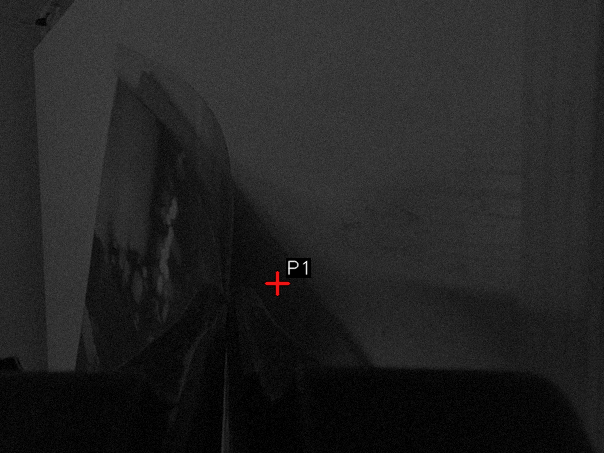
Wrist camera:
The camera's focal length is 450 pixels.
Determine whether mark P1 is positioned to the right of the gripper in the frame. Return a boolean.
true
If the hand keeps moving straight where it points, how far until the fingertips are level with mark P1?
36 mm
